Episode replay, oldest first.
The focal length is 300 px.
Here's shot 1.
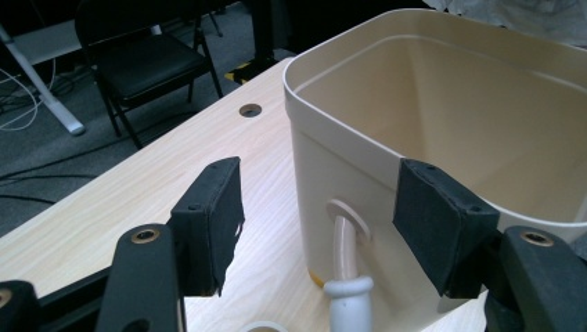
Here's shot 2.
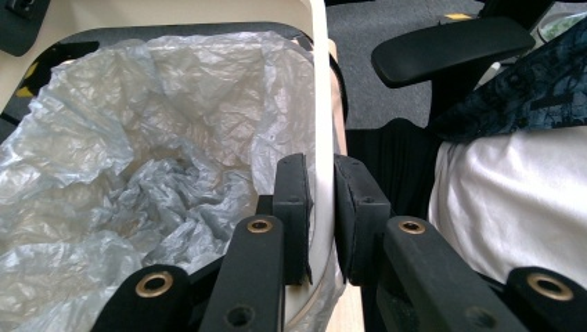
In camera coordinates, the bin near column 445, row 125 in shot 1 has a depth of 280 millimetres.
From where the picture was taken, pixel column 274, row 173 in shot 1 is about 525 millimetres away.
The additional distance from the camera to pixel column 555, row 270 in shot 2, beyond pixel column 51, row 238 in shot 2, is 143 millimetres.
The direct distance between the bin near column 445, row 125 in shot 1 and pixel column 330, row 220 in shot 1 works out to 150 millimetres.
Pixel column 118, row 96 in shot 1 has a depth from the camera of 1109 millimetres.
